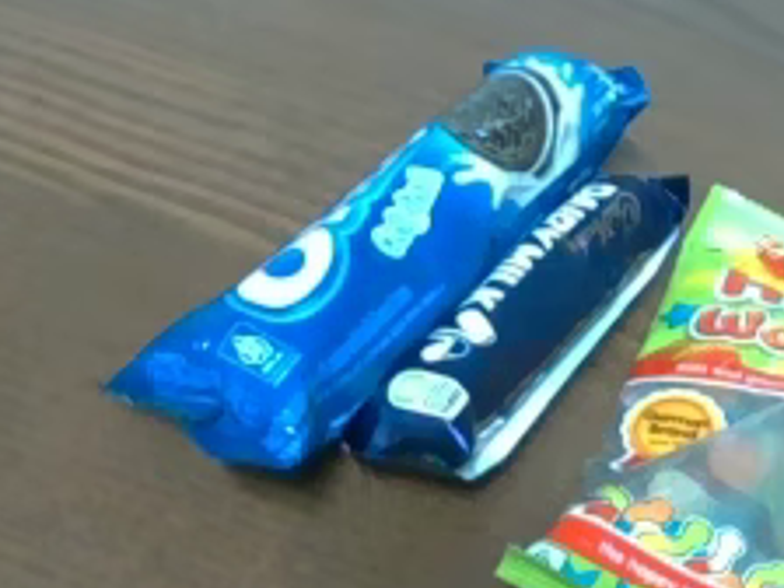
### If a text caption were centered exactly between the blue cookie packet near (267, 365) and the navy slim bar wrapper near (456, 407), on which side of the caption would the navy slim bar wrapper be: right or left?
right

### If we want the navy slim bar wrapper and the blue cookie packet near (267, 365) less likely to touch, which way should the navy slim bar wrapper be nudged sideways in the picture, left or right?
right

